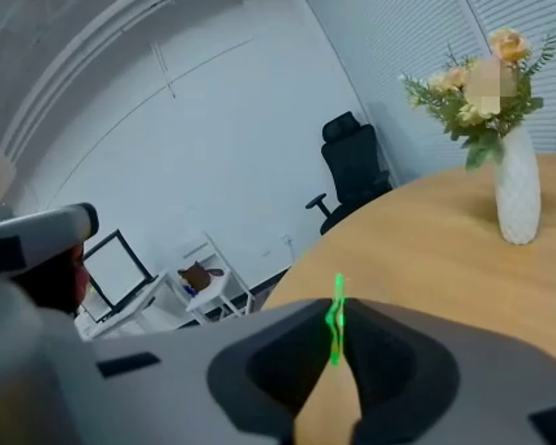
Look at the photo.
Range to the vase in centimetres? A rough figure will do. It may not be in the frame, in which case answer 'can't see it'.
14 centimeters
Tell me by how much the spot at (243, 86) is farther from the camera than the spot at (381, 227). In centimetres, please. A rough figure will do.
109 centimeters
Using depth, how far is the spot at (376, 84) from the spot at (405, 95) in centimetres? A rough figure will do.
29 centimeters
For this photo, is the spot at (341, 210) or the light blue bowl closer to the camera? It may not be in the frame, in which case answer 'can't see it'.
can't see it
